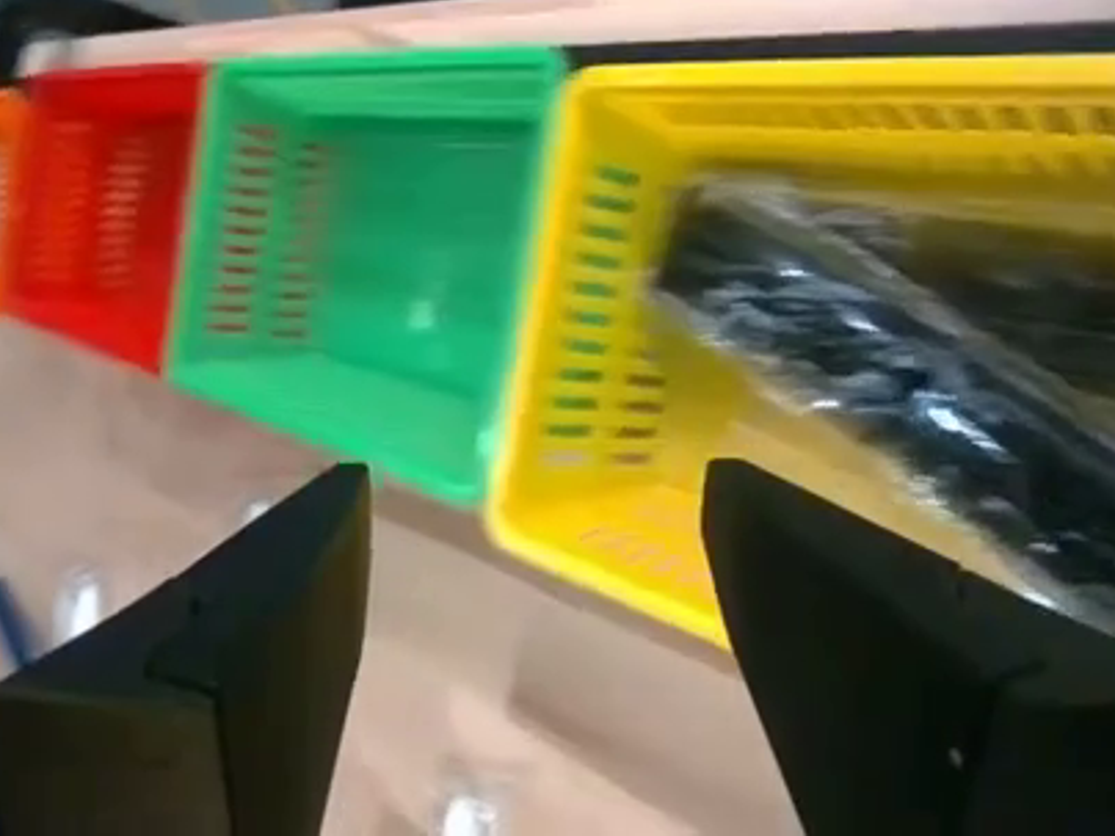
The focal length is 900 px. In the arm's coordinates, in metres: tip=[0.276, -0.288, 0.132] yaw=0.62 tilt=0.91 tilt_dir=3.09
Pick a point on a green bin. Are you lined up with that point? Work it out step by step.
Green bin: pixel (368, 188)
Where the gripper would land if lowered vertically: (899, 488)
Gap right in the picture ≈ -0.182 m
Gap up in the picture ≈ 0.109 m
Picture right, in the arm's axes = (cos(yaw), sin(yaw)) = (cos(0.62), sin(0.62)) = (0.814, 0.581)
Picture up, in the arm's axes = (-sin(yaw), cos(yaw)) = (-0.581, 0.814)
Move = gap right * picture right + gap up * picture up = -0.182 * (0.814, 0.581) + 0.109 * (-0.581, 0.814) = (-0.211, -0.017) m
New position = tip + move = (0.276, -0.288) + (-0.211, -0.017) = (0.065, -0.305) m
Length of the move = sqrt((-0.211)^2 + (-0.017)^2) = 0.212 m
Lined up (within 0.02 m)? 0.212 >= 0.02, so no
